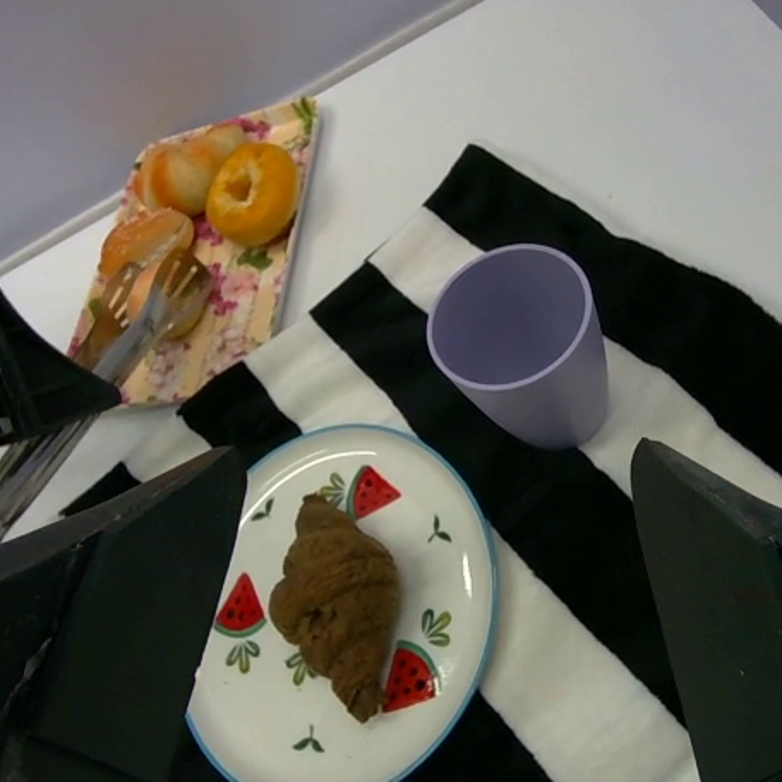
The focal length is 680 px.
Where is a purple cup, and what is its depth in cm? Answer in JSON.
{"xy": [520, 345], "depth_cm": 37.2}
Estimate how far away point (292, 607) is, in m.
0.342
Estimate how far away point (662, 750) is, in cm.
29.6
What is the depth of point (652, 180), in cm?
44.1
